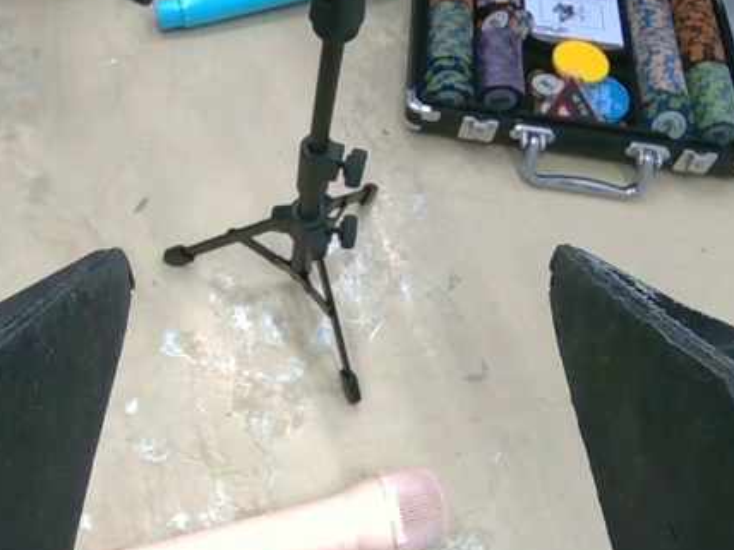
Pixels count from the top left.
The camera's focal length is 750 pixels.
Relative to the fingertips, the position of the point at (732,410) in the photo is lower.
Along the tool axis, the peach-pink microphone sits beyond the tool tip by 5.9 centimetres.
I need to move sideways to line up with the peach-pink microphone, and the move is 2.0 centimetres to the right.
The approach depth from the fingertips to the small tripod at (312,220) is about 20.8 centimetres.
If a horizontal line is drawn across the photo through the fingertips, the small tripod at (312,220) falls above it.
